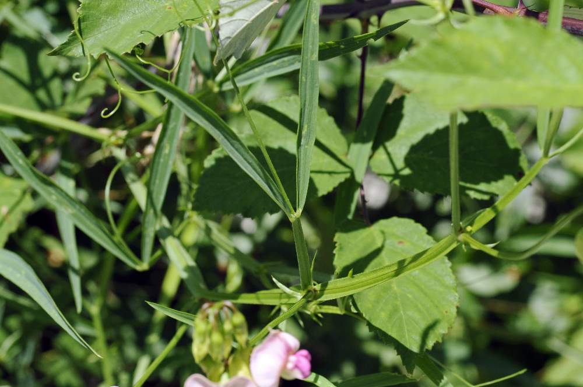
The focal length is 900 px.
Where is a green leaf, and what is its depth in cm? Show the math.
Position in the image: (166, 151)
Endpoints: (141, 259), (192, 28)
Span in the image = sqrt((192 - 141)^2 + (259 - 28)^2) = 237 px
Real span ≈ 9.1 cm
Distance = focal length * real span / span in the image = 900 * 9.1 / 237 = 34.6 cm
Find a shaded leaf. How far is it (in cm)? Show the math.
Position in the image: (212, 129)
Endpoints: (107, 52), (291, 214)
Span in the image = sqrt((291 - 107)^2 + (214 - 52)^2) = 245 px
Real span ≈ 7.7 cm
Distance = focal length * real span / span in the image = 900 * 7.7 / 245 = 28.3 cm
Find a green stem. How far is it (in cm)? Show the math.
Position in the image: (454, 172)
Endpoints: (454, 112), (456, 234)
Span in the image = sqrt((456 - 454)^2 + (234 - 112)^2) = 122 px
Real span ≈ 3.6 cm
Distance = focal length * real span / span in the image = 900 * 3.6 / 122 = 26.6 cm
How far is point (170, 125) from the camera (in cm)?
33.8
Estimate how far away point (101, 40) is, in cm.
31.4
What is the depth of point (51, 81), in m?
0.442
